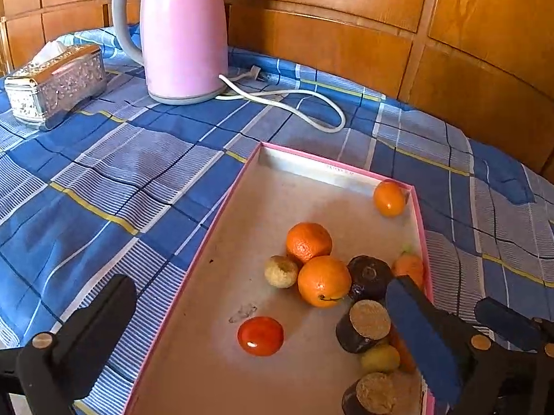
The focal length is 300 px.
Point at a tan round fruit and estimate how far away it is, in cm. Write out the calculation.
Position in the image: (280, 271)
Endpoints: (264, 269), (298, 275)
Apparent size = sqrt((298 - 264)^2 + (275 - 269)^2) = 35 px
True size ≈ 2.6 cm
Distance from the camera = focal length * true size / apparent size = 300 * 2.6 / 35 = 22.3 cm
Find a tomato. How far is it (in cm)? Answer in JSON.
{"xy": [261, 335], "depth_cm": 18.1}
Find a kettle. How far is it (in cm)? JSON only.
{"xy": [183, 54], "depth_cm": 41.6}
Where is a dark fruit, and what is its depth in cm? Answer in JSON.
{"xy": [370, 274], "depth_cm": 22.7}
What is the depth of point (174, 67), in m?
0.427
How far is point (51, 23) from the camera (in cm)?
72.0
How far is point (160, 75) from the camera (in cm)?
43.8
